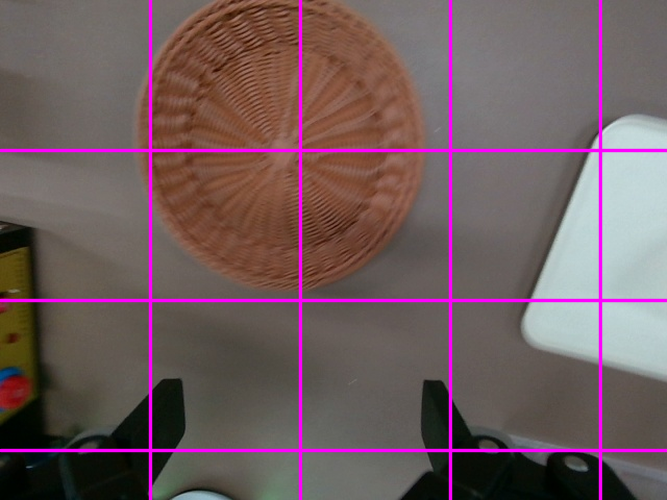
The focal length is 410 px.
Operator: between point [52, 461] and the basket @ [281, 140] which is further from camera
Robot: the basket @ [281, 140]
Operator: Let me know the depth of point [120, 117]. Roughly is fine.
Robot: 18 inches
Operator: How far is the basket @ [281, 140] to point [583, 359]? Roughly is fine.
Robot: 17 inches
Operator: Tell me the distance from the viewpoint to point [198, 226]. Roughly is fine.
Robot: 18 inches
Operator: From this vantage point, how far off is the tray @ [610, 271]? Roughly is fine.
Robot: 18 inches
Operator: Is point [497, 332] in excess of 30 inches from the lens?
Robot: no
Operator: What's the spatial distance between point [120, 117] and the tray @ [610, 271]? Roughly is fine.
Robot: 23 inches
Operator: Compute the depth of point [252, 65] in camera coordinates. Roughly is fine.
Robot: 17 inches
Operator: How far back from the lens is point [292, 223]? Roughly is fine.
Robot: 18 inches
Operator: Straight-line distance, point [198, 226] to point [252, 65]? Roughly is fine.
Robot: 7 inches
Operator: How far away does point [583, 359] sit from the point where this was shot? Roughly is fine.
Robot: 19 inches
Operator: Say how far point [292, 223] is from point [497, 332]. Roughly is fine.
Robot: 11 inches
